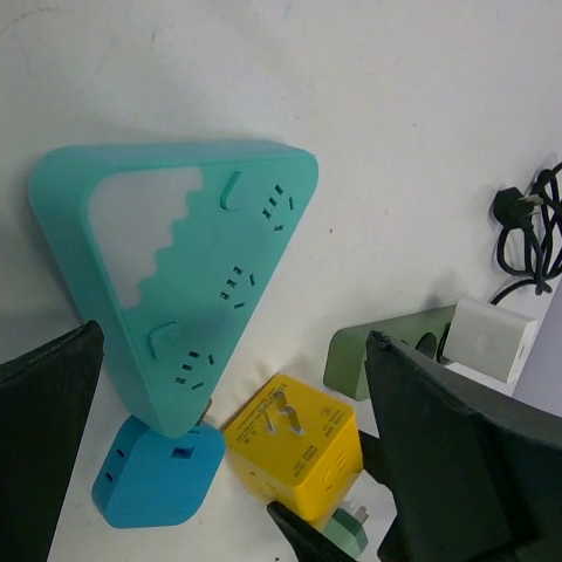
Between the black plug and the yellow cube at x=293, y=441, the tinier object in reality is the black plug.
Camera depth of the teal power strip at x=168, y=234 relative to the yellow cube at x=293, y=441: closer.
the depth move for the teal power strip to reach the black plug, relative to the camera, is farther
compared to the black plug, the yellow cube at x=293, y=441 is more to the left in this shot.
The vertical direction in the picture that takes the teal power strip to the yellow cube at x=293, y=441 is down.
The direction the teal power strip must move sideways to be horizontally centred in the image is right.
